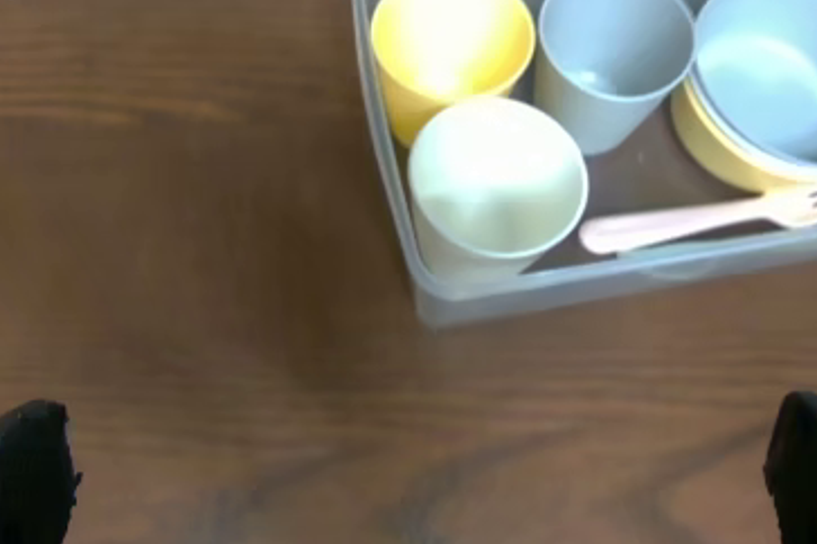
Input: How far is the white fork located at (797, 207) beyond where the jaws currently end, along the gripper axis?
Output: 27.8 centimetres
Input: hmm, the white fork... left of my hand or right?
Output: Right
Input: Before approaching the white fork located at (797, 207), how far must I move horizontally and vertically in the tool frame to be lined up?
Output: Right: 21.3 centimetres, down: 11.7 centimetres
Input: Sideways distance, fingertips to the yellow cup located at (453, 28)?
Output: Right: 2.4 centimetres
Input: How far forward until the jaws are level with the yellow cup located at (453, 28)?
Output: 30.6 centimetres
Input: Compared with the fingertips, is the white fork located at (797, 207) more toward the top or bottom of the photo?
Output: Top
